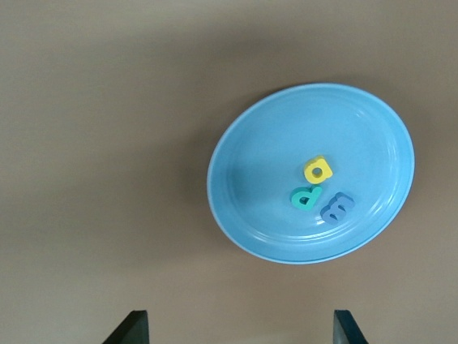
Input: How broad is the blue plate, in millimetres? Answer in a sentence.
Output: It measures about 194mm.
